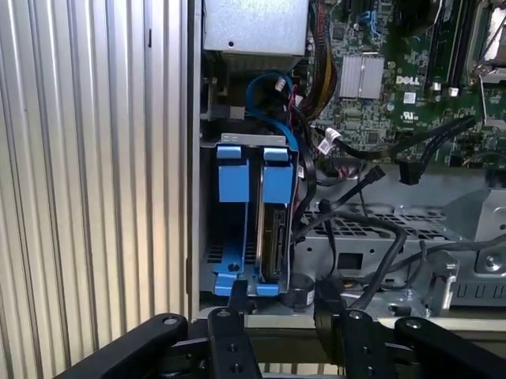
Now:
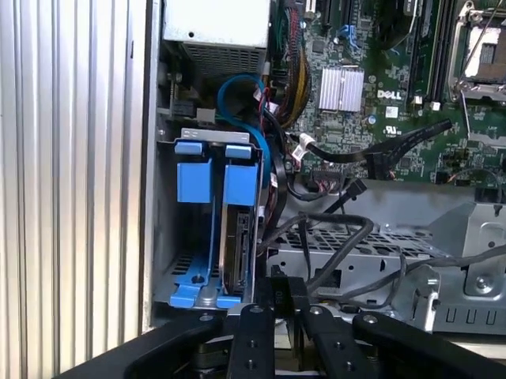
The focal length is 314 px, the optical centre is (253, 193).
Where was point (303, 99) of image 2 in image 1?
[329, 93]
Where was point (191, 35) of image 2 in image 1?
[231, 44]
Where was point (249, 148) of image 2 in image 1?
[285, 150]
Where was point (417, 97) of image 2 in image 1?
[435, 84]
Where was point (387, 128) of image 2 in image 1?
[405, 114]
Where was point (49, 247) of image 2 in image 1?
[81, 235]
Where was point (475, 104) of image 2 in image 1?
[492, 88]
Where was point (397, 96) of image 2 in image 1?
[415, 82]
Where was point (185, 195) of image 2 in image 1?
[226, 196]
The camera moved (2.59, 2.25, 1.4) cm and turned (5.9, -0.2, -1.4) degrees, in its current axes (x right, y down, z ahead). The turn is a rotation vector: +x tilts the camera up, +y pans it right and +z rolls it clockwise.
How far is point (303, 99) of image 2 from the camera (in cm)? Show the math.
Match in image 1: (329, 93)
Lens distortion: small
Corrected for the turn = (329, 93) rotated by (-5.9, 0.2, 1.4) degrees = (330, 129)
Shift in y = 129 - 99 = 30 px
Pixels from centre = 129 - 193 = -64 px
Depth = (focal length * move down - pixels from centre * move ahead) / shift = (314 * 2.25 - (-64) * 1.4) / 30 = (706.5 - (-89.6)) / 30 = 796.1 / 30 = 26.5 cm
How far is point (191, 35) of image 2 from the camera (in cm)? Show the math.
Match in image 1: (231, 44)
Lens distortion: small
Corrected for the turn = (231, 44) rotated by (-5.9, 0.2, 1.4) degrees = (236, 81)
Shift in y = 81 - 35 = 46 px
Pixels from centre = 81 - 193 = -112 px
Depth = (focal length * move down - pixels from centre * move ahead) / shift = (314 * 2.25 - (-112) * 1.4) / 46 = (706.5 - (-156.8)) / 46 = 863.3 / 46 = 18.8 cm
